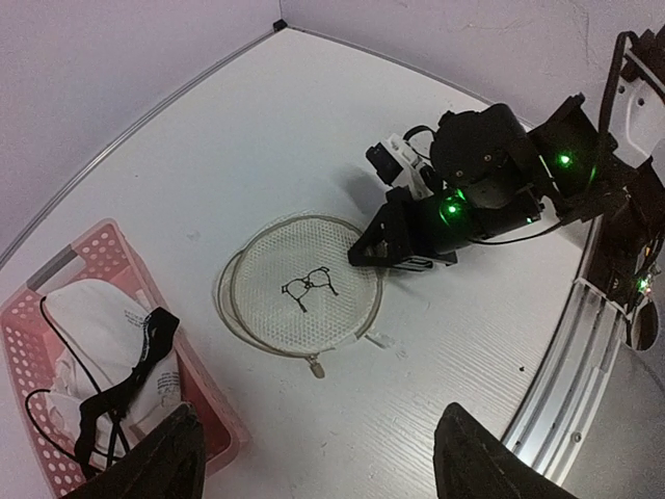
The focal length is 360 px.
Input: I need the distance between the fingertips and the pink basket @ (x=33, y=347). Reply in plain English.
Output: Distance is 0.445 m.
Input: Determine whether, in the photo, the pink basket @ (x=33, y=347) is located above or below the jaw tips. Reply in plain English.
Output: The pink basket @ (x=33, y=347) appears above the jaw tips in the photo.
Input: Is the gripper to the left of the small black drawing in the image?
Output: No
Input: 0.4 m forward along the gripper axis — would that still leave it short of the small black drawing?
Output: No
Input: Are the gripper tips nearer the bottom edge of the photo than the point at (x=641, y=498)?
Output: No.
